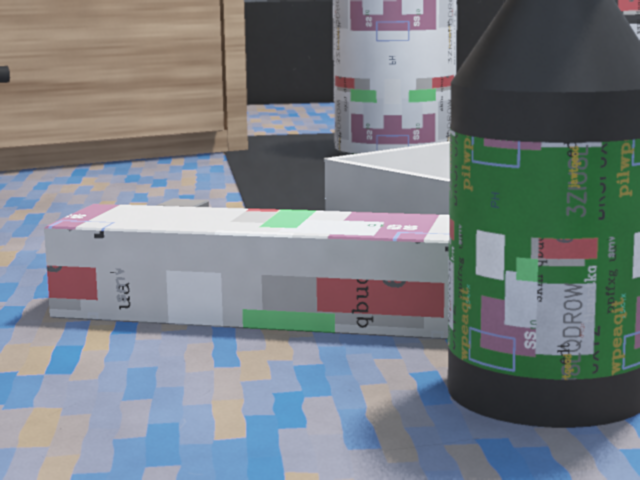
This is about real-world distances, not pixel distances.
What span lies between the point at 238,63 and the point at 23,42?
163 mm

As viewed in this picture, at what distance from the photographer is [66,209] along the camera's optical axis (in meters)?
0.672

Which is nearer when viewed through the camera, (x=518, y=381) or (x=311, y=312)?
(x=518, y=381)

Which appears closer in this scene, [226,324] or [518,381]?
[518,381]

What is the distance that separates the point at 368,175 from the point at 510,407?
0.863 feet

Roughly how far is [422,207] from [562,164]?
0.241 meters

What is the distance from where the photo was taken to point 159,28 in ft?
2.691

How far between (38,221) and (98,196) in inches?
2.95

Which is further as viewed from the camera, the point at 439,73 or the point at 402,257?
the point at 439,73

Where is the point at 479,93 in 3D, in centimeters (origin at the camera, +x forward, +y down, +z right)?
(33.2, -4.2, 4.5)

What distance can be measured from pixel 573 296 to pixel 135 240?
18.1cm

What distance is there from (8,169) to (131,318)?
38.8 cm

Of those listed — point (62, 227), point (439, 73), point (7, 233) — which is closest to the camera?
point (62, 227)

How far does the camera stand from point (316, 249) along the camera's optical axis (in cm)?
42.6

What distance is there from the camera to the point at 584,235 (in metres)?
0.327

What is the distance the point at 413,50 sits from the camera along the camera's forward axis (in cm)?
78.8

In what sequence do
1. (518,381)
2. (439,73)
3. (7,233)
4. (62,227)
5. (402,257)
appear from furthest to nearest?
1. (439,73)
2. (7,233)
3. (62,227)
4. (402,257)
5. (518,381)

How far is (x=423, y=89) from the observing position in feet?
2.614

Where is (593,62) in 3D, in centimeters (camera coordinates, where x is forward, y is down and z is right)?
(32.2, -4.9, 7.6)

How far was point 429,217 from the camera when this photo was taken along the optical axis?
455 millimetres

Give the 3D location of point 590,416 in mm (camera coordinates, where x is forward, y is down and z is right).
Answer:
(340, 52, 79)

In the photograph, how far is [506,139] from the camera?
0.327 m

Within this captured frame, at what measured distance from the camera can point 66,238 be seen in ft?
1.470
